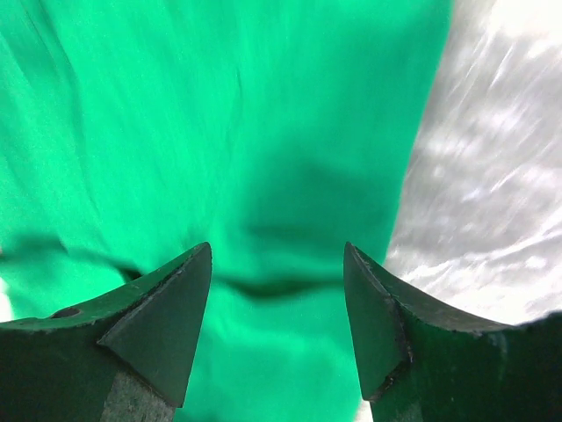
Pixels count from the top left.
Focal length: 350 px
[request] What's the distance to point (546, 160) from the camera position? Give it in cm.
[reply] 15.2 cm.
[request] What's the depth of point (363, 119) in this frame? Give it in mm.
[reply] 154 mm.
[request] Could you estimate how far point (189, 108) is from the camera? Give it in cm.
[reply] 16.4 cm.
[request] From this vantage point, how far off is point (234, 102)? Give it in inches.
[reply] 6.3 in.
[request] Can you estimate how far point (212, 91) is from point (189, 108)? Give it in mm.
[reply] 14 mm.
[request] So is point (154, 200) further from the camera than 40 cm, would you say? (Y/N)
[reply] N.
